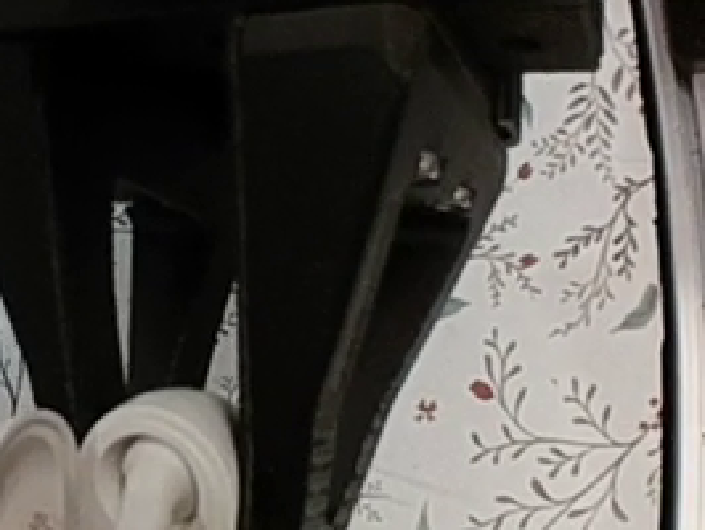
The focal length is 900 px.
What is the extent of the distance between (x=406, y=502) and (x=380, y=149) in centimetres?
30.5

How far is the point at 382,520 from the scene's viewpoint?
14.91 inches

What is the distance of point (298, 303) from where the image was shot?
0.338 feet

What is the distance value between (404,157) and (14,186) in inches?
2.02

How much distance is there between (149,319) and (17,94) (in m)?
0.050

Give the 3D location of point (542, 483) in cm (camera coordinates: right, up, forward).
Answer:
(8.0, -9.0, 36.7)

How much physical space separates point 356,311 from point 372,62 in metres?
0.029

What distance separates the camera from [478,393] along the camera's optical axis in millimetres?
387

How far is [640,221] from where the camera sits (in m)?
0.395

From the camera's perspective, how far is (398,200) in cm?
10.5

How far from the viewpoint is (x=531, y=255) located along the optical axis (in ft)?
1.324

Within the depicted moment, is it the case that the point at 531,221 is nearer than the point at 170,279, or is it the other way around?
the point at 170,279

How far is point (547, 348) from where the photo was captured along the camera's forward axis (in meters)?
0.387

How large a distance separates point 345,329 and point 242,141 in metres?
0.025

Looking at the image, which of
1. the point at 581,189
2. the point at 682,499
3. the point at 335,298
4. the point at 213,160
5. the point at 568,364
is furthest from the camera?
the point at 581,189

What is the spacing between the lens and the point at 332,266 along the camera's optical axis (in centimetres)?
10.1

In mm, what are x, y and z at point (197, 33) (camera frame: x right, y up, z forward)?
(-19, 29, 108)

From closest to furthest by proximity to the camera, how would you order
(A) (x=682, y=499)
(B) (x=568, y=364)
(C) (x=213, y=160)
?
(C) (x=213, y=160) < (A) (x=682, y=499) < (B) (x=568, y=364)

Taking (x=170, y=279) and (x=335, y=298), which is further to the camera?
(x=170, y=279)

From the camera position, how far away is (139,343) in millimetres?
146

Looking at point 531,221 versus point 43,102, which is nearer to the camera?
point 43,102

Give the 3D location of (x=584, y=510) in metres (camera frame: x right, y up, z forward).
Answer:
(0.097, -0.100, 0.358)

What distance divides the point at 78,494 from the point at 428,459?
28.4cm
